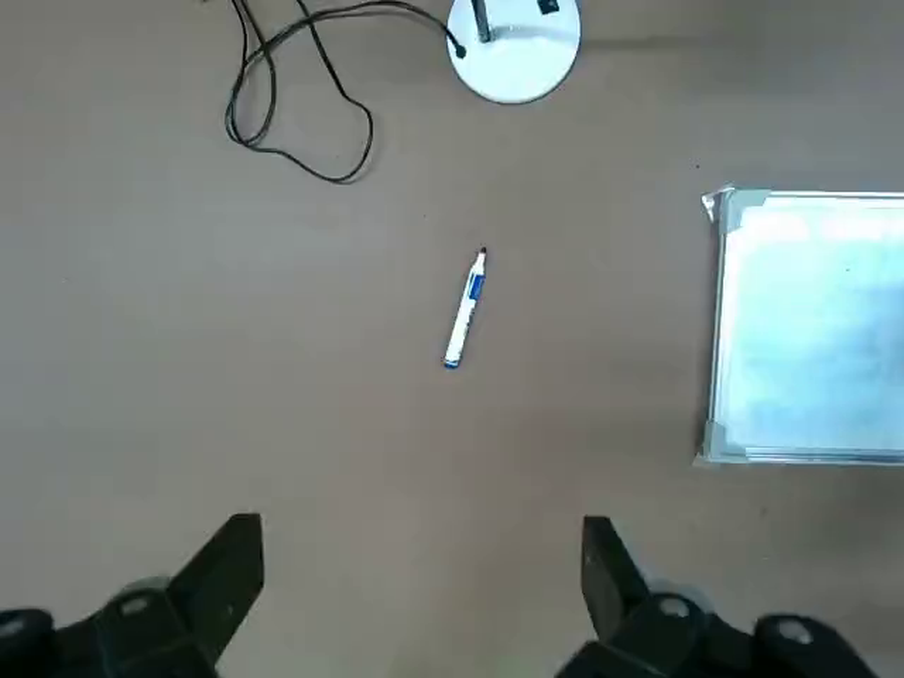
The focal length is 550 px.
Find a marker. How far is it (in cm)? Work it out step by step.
Pixel: (464, 307)
Edges: (449, 368), (485, 248)
Size in the image = √((485 − 449)² + (368 − 248)²) = 125 px
Real size ≈ 13.8 cm
Depth = focal length × real size / size in the image = 550 × 13.8 / 125 = 60.7 cm
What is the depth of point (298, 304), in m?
0.617
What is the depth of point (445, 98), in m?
0.588
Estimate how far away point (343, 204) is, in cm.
60.4
